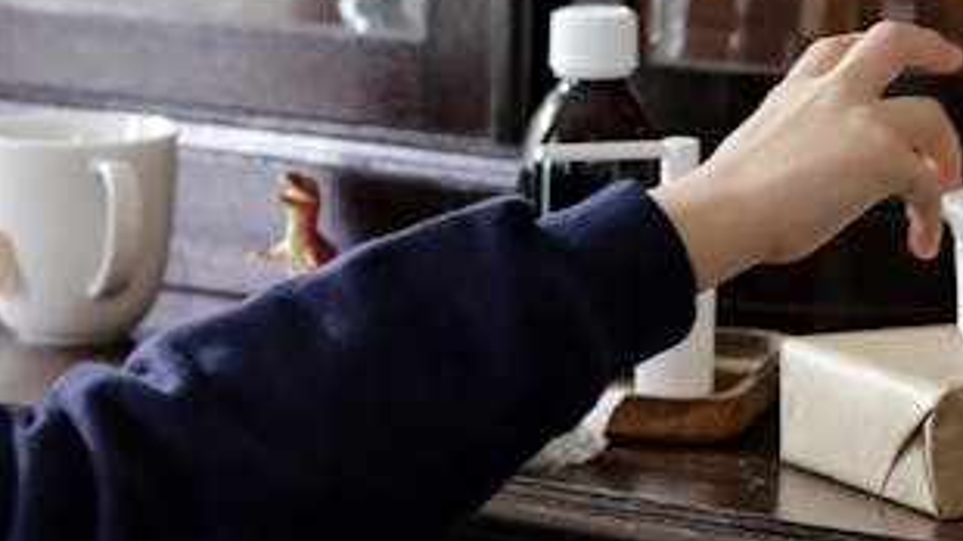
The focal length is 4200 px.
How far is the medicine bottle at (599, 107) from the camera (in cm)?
193.7
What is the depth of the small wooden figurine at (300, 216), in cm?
208.2
